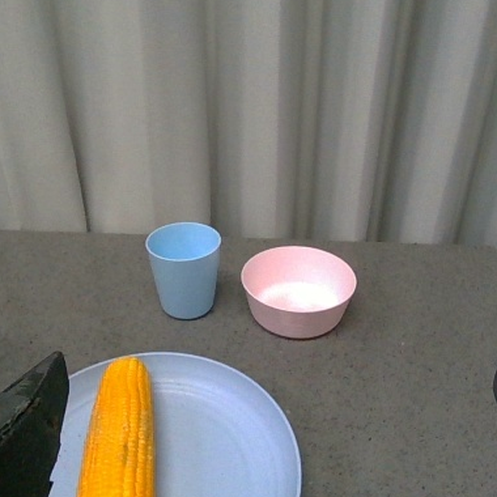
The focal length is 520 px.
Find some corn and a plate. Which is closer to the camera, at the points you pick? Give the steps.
Corn: pixel (115, 489), depth ≈ 33.4 cm
Plate: pixel (225, 445), depth ≈ 41.4 cm
Compare the depths: 33.4 < 41.4
Answer: corn
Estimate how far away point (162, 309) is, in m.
0.58
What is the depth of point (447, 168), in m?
0.66
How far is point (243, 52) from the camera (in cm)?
60.9
